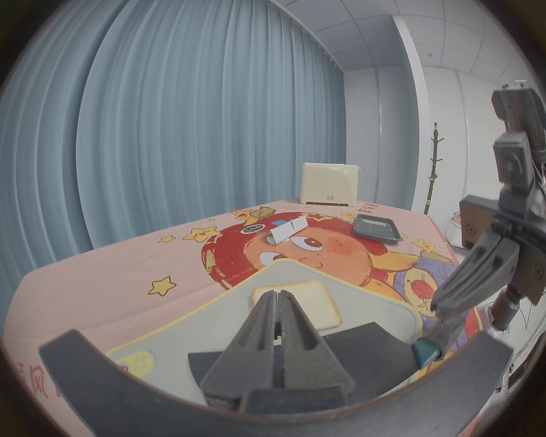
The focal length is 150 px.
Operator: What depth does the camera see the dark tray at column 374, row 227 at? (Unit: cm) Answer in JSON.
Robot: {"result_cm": 32.3}
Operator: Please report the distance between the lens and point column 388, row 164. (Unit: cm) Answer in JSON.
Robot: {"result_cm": 207.1}
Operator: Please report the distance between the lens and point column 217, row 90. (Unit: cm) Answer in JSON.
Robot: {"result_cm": 72.3}
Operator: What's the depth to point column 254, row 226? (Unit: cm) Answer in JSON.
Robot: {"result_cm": 35.3}
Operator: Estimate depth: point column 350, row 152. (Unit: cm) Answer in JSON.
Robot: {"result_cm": 246.8}
